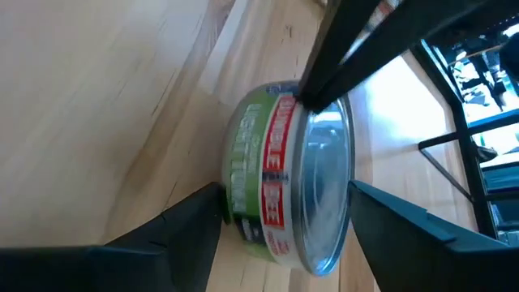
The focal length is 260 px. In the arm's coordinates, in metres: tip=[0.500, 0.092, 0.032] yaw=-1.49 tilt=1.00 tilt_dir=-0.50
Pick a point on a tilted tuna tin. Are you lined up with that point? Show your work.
Tilted tuna tin: at (288, 178)
Where the gripper would land, going straight down: (290, 190)
Gap right in the picture: about -0.020 m
Gap up in the picture: about -0.003 m
Picture right, in the arm's axes = (cos(yaw), sin(yaw)) = (cos(-1.49), sin(-1.49)) = (0.081, -0.997)
Picture up, in the arm's axes = (-sin(yaw), cos(yaw)) = (0.997, 0.081)
Move = gap right * picture right + gap up * picture up = -0.020 * (0.081, -0.997) + (-0.003) * (0.997, 0.081) = (-0.005, 0.020) m
New position = tip + move = (0.500, 0.092) + (-0.005, 0.020) = (0.495, 0.112) m
Length of the move = sqrt((-0.005)^2 + 0.020^2) = 0.021 m
Lined up (within 0.02 m)? 0.021 >= 0.02, so no
